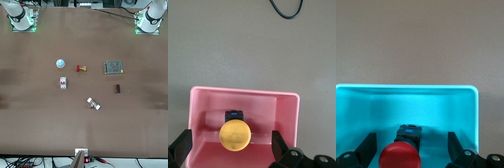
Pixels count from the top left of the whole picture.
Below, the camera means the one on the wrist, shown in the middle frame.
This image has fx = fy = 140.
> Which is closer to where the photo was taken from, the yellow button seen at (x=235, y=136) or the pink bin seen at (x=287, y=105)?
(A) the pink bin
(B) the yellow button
B
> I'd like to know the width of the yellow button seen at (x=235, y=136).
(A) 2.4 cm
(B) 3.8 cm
B
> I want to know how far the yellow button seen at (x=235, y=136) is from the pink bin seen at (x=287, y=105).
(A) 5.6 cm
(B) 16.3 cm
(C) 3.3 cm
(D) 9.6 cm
D
